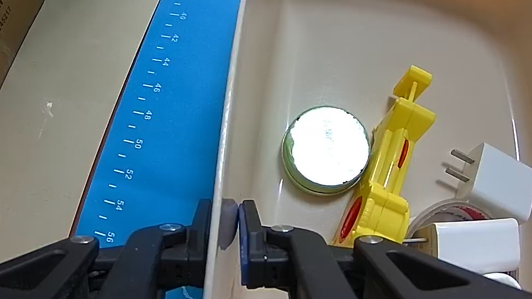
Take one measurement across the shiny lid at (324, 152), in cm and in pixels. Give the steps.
Actual span ~ 4.9 cm
Endpoints: (316, 193), (334, 107)
Span in the image = sqrt((334 - 316)**2 + (193 - 107)**2) = 88 px
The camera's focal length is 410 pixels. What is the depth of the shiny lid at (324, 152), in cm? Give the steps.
Depth = focal length * actual span / span in the image = 410 * 4.9 / 88 = 22.8 cm
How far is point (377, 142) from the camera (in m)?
0.209
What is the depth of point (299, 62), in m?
0.258
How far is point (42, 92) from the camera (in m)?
0.792
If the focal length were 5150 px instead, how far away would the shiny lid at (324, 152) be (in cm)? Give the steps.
Depth = focal length * actual span / span in the image = 5150 * 4.9 / 88 = 286.8 cm
